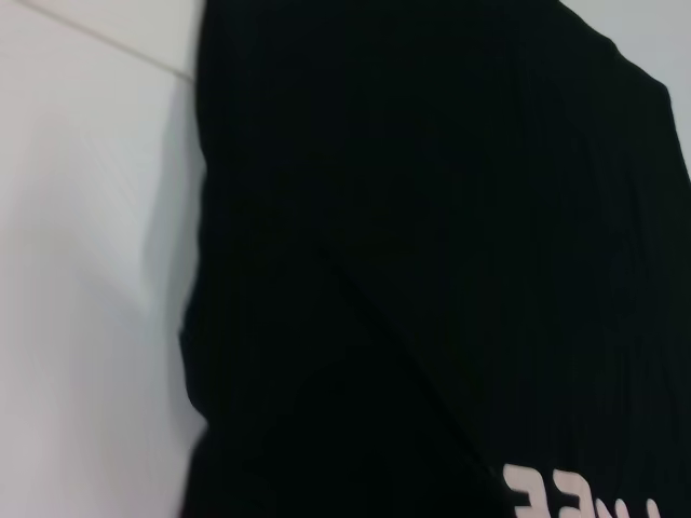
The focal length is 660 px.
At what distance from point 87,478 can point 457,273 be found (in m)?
0.221

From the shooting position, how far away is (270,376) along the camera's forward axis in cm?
25.4

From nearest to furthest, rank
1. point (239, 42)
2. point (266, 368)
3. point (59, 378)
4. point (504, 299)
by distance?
point (59, 378) → point (266, 368) → point (239, 42) → point (504, 299)

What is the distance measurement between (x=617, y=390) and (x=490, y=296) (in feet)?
0.389

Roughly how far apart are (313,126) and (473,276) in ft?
0.407

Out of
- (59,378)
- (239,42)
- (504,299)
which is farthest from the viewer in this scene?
(504,299)

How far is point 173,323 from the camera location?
0.833 ft

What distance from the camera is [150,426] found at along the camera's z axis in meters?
0.233

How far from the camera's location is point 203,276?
268mm

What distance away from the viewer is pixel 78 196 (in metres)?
0.251

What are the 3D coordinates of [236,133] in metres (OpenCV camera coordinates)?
(-0.047, -0.061, 0.309)

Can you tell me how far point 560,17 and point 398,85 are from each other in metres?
0.268

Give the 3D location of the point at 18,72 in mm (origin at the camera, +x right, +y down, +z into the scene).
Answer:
(-123, -74, 256)

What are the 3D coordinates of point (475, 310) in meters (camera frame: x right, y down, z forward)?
(0.076, 0.026, 0.364)

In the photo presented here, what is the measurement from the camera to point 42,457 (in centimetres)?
20.8

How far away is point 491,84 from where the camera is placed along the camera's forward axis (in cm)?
47.2

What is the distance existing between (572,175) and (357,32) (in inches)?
8.05

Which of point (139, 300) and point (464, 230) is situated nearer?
point (139, 300)

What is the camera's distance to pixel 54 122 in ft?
0.844

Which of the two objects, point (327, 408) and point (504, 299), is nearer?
point (327, 408)

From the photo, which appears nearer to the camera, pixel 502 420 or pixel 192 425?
pixel 192 425

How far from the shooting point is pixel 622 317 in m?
0.463
